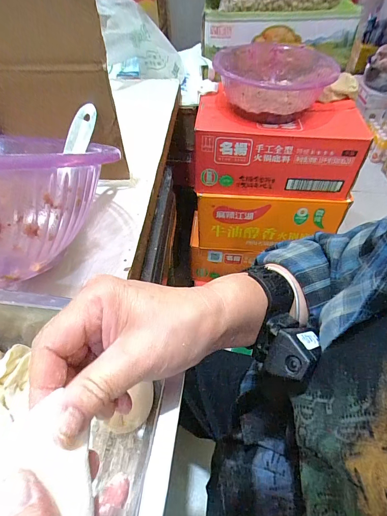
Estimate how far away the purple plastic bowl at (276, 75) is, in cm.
84.6
